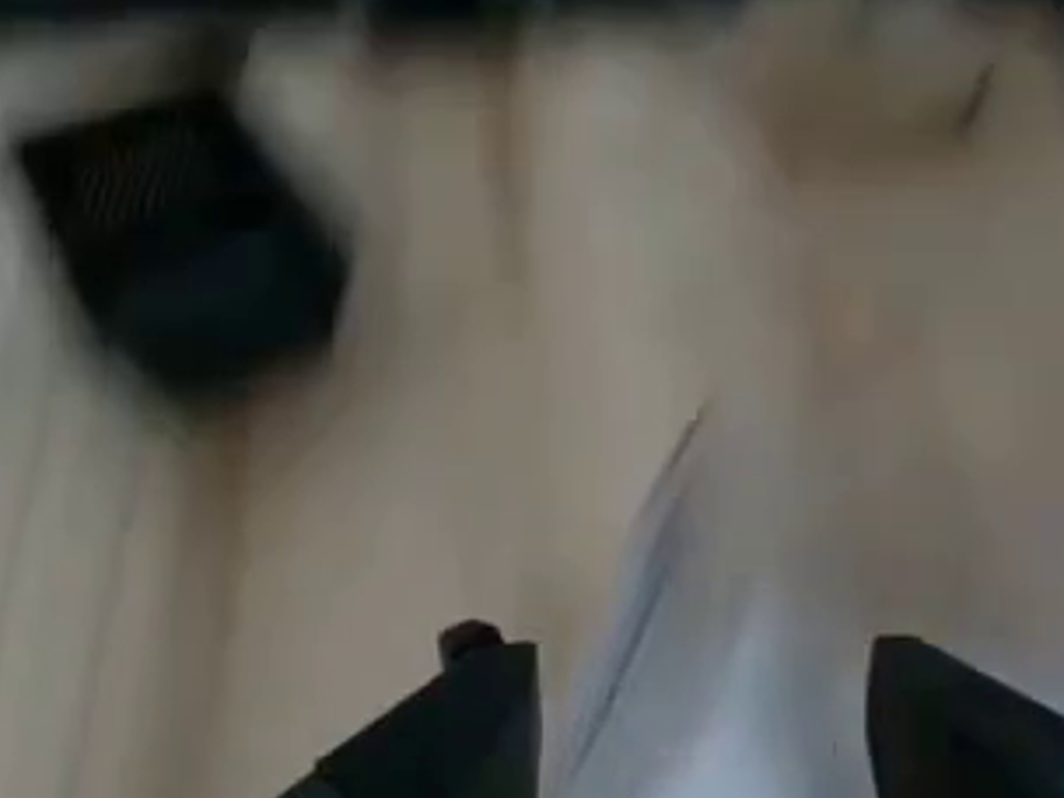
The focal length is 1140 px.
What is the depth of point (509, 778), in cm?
8.6
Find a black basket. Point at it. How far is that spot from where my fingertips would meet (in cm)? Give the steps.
Where the fingertips would meet: pixel (726, 697), depth ≈ 11.0 cm
Black basket: pixel (204, 260), depth ≈ 43.6 cm
Forward = object depth − fingertip depth = 43.6 − 11.0 = 32.6 cm
Right of the fingertips ≈ -17.1 cm
Down from the fingertips ≈ -11.1 cm
Distance = √(forward² + right² + down²) = √(32.6² + (-17.1)² + (-11.1)²) = 38.4 cm
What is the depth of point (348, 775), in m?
0.075
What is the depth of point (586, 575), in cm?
42.4
